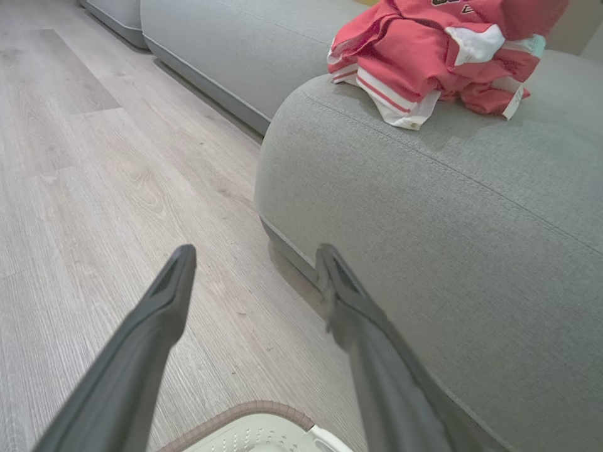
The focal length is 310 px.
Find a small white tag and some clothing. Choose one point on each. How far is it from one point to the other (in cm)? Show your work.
Small white tag: pixel (514, 104), depth ≈ 34.2 cm
Clothing: pixel (417, 62), depth ≈ 31.2 cm
Gap in the image plane ≈ 13.4 cm
Depth gap = 34.2 − 31.2 = 3.0 cm
Distance = √(gap in the image plane² + depth gap²) = √(13.4² + 3.0²) = 13.7 cm
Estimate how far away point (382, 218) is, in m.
0.36
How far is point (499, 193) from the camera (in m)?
0.29
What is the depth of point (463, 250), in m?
0.30
